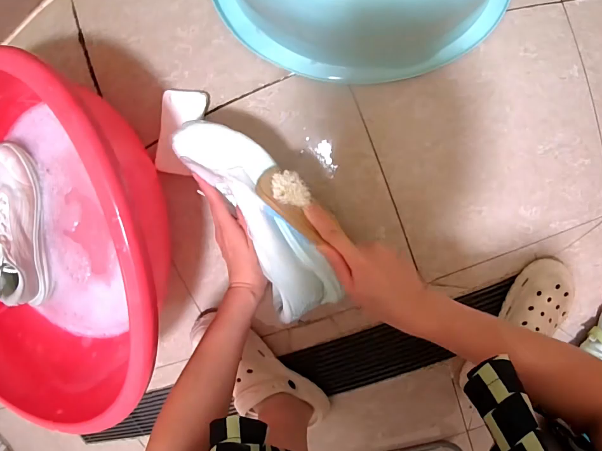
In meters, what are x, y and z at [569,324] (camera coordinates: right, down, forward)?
(0.419, 0.151, 0.496)

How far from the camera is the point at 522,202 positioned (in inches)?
18.25

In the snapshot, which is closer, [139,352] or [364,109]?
[139,352]

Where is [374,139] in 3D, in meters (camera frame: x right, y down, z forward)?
(0.088, -0.107, 0.468)

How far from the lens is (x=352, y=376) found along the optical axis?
56.9cm

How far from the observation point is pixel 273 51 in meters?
0.44

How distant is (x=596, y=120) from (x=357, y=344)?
1.613ft

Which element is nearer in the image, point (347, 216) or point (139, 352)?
point (139, 352)

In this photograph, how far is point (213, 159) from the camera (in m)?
0.40

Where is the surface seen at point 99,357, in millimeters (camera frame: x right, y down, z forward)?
(-338, 204, 556)

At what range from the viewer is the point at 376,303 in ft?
1.24

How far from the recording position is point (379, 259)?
377 millimetres

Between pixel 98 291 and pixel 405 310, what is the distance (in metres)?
0.47

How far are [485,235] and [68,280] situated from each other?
2.096 feet

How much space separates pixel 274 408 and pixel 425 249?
29.8cm

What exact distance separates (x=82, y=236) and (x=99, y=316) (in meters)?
0.14

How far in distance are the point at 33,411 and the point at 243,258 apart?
0.42 metres

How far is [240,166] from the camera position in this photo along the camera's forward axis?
395mm

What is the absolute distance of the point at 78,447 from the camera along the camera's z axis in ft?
2.40

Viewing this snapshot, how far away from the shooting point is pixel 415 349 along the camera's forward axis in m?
0.57
